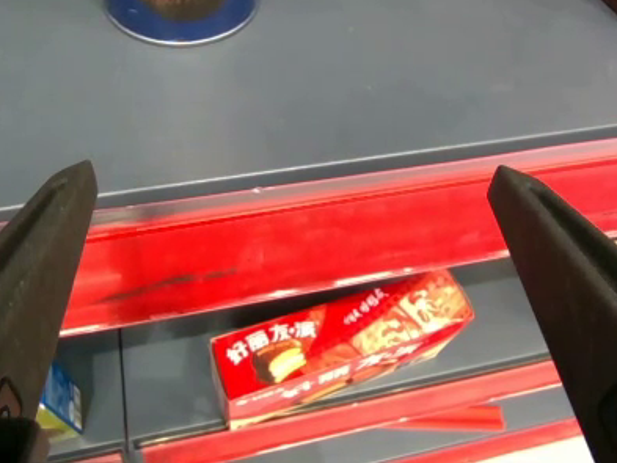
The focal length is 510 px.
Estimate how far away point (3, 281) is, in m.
0.083
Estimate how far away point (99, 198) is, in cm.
16.7
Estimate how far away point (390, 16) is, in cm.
22.2
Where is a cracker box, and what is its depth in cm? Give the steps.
Pixel: (288, 360)
Opposite edges: (219, 384), (469, 306)
Span in pixels = √((469 - 219)² + (384 - 306)²) = 262 px
Real span ≈ 22.9 cm
Distance = focal length × real span / span in pixels = 510 × 22.9 / 262 = 44.6 cm
